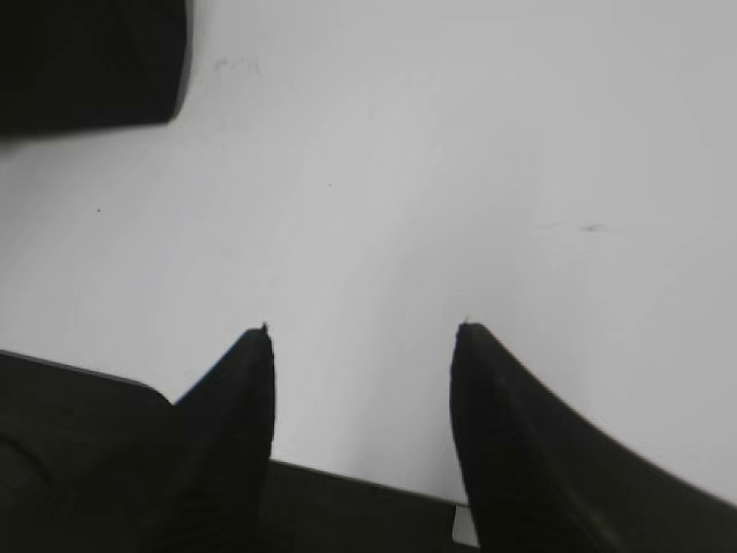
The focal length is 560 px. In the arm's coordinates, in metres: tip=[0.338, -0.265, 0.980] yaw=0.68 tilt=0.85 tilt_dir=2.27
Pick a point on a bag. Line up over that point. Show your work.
Bag: at (88, 59)
Going straight down, the gripper lands at: (367, 459)
Error right in the image ≈ -0.166 m
Error up in the image ≈ 0.228 m
Image right, in the arm's axes = (cos(yaw), sin(yaw)) = (cos(0.68), sin(0.68)) = (0.778, 0.629)
Image up, in the arm's axes = (-sin(yaw), cos(yaw)) = (-0.629, 0.778)
Move = error right * image right + error up * image up = -0.166 * (0.778, 0.629) + 0.228 * (-0.629, 0.778) = (-0.273, 0.073) m
Goal = tip + move = (0.338, -0.265) + (-0.273, 0.073) = (0.065, -0.192) m
Length of the move = sqrt((-0.273)^2 + 0.073^2) = 0.283 m
Already lined up (within 0.02 m)? 0.283 >= 0.02, so no
